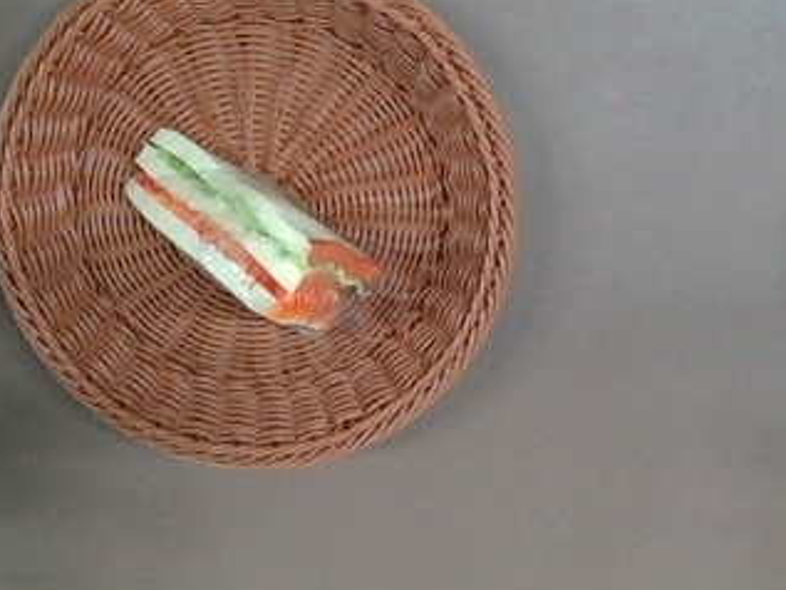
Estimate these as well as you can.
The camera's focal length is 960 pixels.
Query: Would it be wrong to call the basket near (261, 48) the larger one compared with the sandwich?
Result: No
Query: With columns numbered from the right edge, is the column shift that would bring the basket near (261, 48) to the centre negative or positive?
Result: Negative
